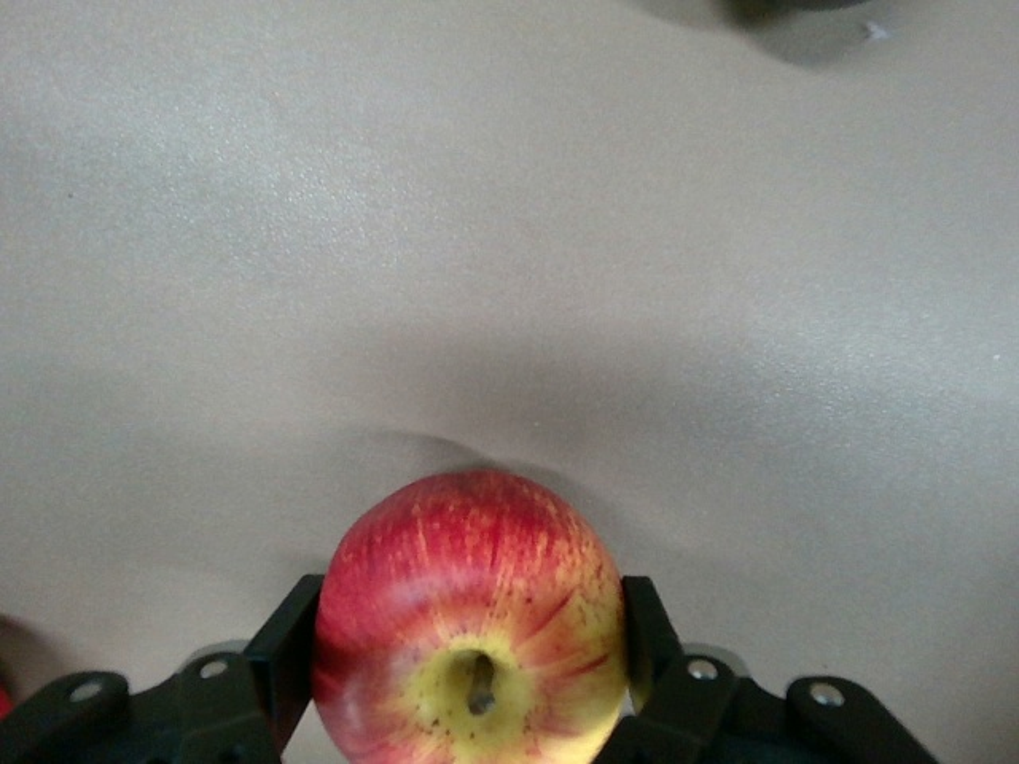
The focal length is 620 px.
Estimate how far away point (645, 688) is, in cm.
12.4
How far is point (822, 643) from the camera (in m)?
0.196
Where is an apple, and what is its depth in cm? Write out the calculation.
Location: (472, 632)
Edge pixels: (317, 616), (623, 616)
Apparent size = 623 - 317 = 306 px
Physical size ~ 6.5 cm
Depth = focal length * physical size / apparent size = 620 * 6.5 / 306 = 13.2 cm
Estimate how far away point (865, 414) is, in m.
0.186
